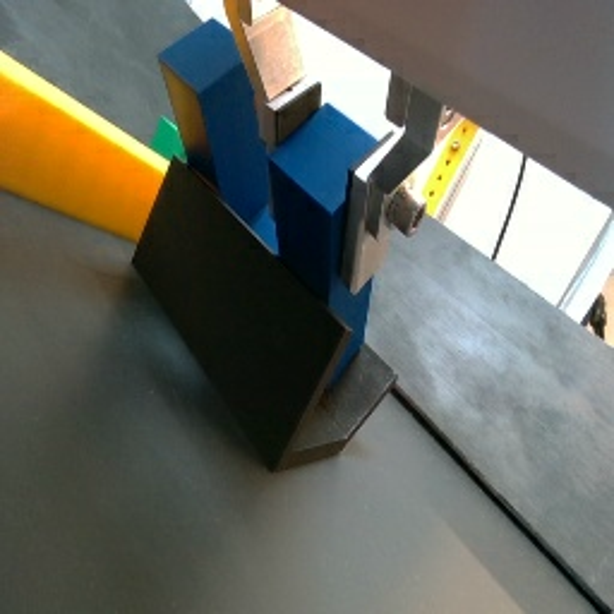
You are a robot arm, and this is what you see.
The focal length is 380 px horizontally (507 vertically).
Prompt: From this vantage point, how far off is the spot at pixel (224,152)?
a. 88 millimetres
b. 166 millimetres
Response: b

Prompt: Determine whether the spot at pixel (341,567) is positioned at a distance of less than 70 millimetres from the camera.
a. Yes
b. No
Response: b

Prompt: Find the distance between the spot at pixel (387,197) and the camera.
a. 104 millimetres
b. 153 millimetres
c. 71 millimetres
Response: a

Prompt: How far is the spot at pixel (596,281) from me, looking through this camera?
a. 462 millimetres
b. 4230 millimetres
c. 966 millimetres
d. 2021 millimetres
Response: a

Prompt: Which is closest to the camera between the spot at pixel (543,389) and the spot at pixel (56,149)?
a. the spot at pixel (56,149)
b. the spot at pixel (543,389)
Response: a

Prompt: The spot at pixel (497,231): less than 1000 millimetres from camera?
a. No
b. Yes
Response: b

